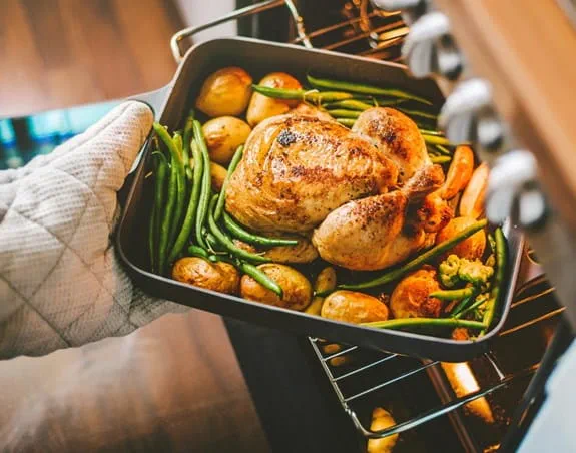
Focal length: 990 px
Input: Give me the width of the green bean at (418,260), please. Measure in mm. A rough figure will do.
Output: 7 mm
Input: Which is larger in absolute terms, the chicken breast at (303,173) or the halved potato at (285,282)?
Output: The chicken breast
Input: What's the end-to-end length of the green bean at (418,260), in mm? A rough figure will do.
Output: 134 mm
